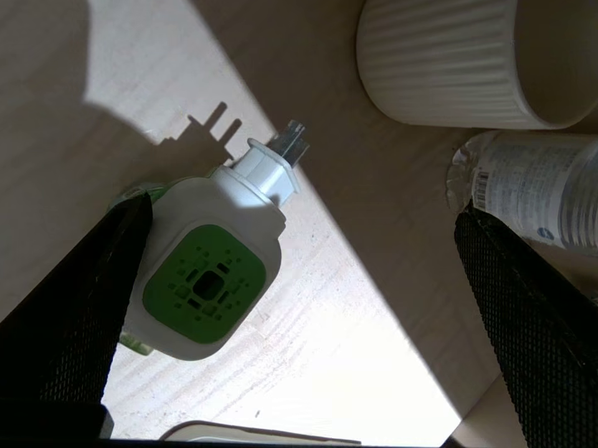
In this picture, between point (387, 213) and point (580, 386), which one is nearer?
point (580, 386)

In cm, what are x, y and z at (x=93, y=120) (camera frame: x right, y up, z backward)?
(-9.1, 4.6, -17.3)

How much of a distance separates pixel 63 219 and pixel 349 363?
210 mm

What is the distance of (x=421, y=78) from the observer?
0.649ft

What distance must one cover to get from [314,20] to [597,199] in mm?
173

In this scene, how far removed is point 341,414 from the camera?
0.298 meters

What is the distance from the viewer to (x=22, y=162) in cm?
16.2

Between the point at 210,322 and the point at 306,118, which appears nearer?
the point at 210,322

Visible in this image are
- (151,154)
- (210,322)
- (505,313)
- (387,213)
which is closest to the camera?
(505,313)

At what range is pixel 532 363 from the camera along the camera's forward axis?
0.088 metres

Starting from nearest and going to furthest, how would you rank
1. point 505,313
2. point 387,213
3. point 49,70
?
point 505,313 < point 49,70 < point 387,213

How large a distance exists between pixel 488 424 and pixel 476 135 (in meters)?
0.266

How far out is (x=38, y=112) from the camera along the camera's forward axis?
161mm

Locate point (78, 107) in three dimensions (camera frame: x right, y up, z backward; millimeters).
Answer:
(-96, 50, -169)

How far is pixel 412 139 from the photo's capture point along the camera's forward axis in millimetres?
274

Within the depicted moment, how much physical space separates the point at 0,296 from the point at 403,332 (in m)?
0.263

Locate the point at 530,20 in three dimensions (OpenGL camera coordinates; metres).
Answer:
(0.107, 0.094, -0.195)

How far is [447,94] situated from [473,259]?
0.355 feet

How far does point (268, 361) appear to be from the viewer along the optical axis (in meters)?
0.252

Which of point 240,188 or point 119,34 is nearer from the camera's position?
point 240,188

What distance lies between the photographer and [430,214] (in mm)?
300

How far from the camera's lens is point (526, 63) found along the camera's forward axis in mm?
200

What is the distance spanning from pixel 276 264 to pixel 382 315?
0.584ft
